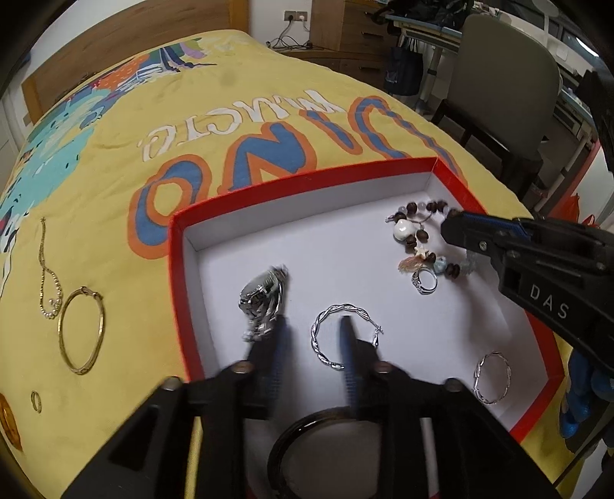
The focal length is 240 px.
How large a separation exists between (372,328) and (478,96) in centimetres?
88.1

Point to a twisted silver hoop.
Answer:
(326, 342)

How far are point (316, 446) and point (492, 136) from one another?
91.0 cm

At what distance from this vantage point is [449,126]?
1.25 meters

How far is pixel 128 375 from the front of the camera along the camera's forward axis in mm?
98

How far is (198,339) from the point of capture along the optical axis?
106mm

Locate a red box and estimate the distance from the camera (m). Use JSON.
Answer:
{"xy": [175, 246], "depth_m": 0.115}

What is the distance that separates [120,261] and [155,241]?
35mm

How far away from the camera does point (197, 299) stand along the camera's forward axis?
0.12 meters

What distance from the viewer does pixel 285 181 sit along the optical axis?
140 mm

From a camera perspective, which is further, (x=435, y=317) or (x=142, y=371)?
(x=435, y=317)

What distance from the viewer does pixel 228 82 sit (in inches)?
14.35

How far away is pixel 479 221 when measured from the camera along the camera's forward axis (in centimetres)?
11.1

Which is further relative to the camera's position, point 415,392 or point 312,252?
point 312,252

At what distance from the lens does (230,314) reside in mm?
130

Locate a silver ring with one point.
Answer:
(425, 281)

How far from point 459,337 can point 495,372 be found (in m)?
0.04

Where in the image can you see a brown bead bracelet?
(416, 234)

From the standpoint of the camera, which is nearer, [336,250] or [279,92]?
[336,250]

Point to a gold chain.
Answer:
[46,273]

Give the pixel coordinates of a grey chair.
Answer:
(503, 88)

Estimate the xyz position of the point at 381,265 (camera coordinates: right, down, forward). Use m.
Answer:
(0.047, 0.002, 0.153)

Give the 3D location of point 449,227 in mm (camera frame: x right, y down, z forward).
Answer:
(87, -21, 131)
